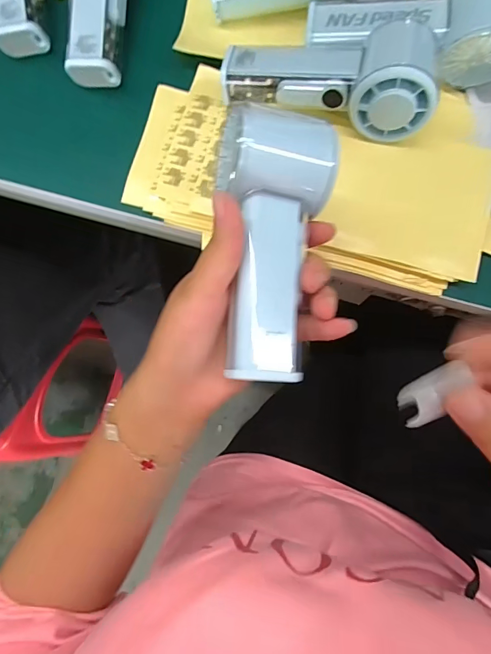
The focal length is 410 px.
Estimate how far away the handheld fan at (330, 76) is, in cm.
29.8
